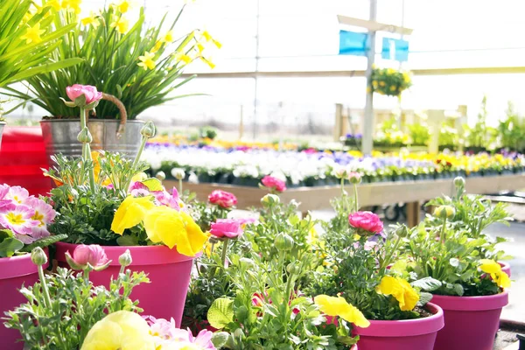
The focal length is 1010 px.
- viewer distance to the galvanized metal bucket at pixel [99, 133]: 1.8 m
- closer: the magenta plastic pot at pixel [157, 270] or the pink flower at pixel [87, 256]: The pink flower
- the bucket handle camera depth: 1.8 m
- spatial distance the bucket handle at pixel [122, 113] to the pink flower at pixel [87, 256]: 0.6 m
- farther target (the spot at [439, 270], the yellow flower at pixel [174, 230]): The spot at [439, 270]
- closer: the spot at [351, 266] or the potted flower at pixel [126, 220]: The potted flower at pixel [126, 220]
- measured distance the potted flower at pixel [126, 220] to the spot at [351, 266]: 0.4 m
